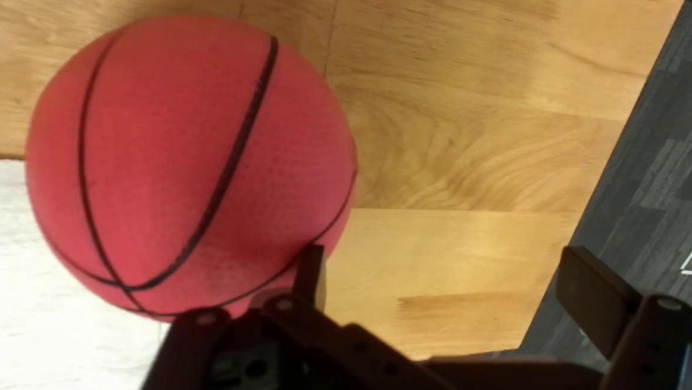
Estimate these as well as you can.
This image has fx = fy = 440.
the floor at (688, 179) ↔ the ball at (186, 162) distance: 220 centimetres
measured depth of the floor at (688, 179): 176 centimetres
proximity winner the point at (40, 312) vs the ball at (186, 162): the ball at (186, 162)
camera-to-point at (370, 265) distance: 31 centimetres
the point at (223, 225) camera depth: 14 centimetres
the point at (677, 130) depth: 161 centimetres
